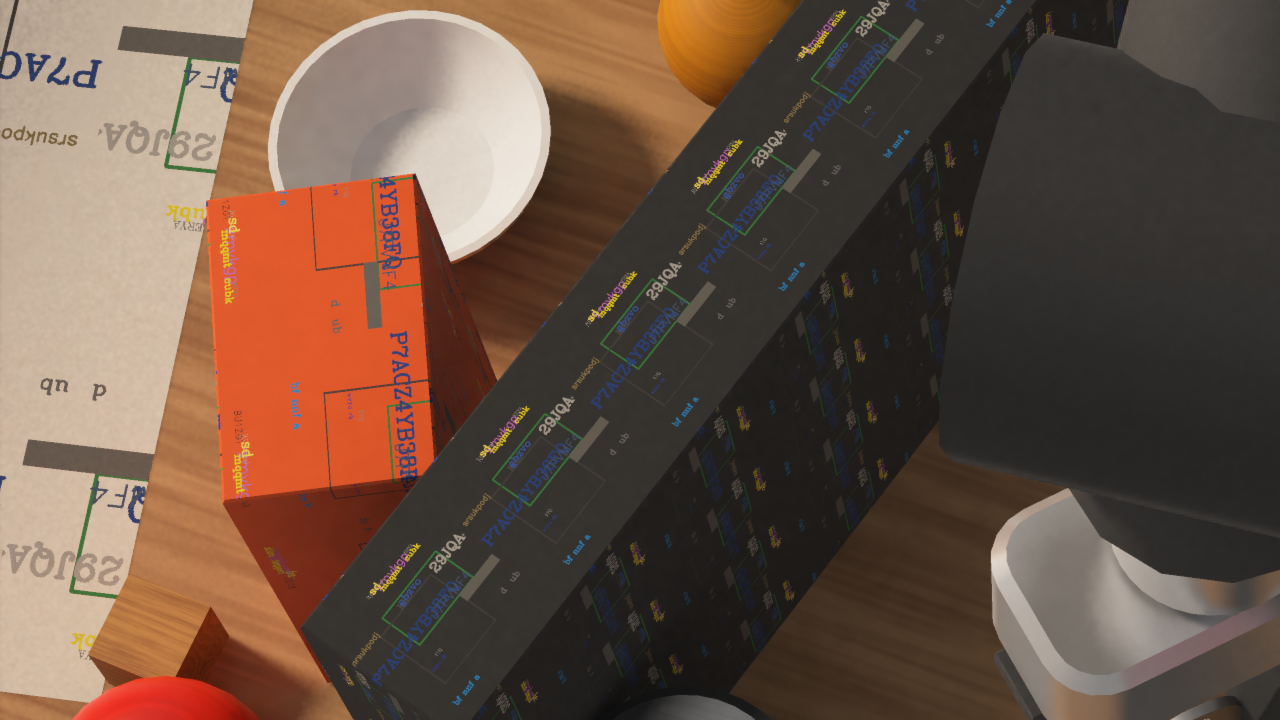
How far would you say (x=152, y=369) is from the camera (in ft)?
4.935

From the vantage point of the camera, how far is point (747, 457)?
1.315 metres

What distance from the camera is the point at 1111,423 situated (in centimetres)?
97.1

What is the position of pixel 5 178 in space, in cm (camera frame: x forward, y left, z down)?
(153.8, 21.6, -6.2)

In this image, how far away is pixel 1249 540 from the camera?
40.49 inches

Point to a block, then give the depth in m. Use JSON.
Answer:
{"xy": [157, 635], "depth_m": 1.437}

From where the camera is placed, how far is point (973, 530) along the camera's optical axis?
4.755ft

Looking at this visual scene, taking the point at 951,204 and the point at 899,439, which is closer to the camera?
the point at 951,204

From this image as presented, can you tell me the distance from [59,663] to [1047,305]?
0.586 meters

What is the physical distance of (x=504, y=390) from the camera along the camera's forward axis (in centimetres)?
127.7

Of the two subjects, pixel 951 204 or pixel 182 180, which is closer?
pixel 951 204

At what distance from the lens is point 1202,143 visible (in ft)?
3.174

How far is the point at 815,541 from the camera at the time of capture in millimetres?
1423

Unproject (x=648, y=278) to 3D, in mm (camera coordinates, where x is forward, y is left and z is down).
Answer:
(1284, -2, -23)

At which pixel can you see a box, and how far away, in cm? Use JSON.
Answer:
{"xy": [332, 369], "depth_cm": 131.2}

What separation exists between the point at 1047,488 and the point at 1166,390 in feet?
1.609

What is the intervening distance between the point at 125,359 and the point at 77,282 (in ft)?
0.111

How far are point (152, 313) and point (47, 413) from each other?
4.9 cm
